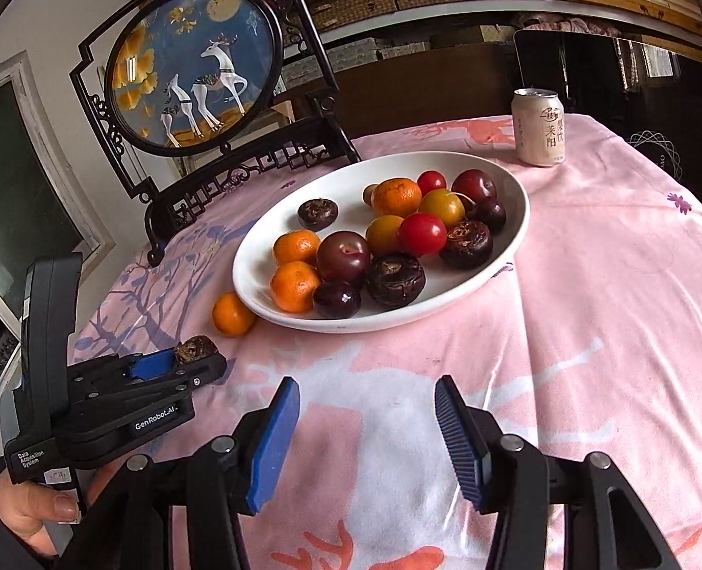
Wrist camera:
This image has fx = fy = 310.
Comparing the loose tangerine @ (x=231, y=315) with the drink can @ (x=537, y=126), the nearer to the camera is the loose tangerine.
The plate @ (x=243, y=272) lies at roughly 258 millimeters from the camera.
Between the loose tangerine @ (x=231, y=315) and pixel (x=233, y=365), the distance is 38 millimeters.
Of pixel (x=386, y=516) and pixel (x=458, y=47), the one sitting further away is pixel (x=458, y=47).
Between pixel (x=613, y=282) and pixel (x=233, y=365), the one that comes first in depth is pixel (x=613, y=282).
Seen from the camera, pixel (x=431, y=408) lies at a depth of 150 millimeters.
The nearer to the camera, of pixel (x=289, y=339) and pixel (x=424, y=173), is pixel (x=289, y=339).
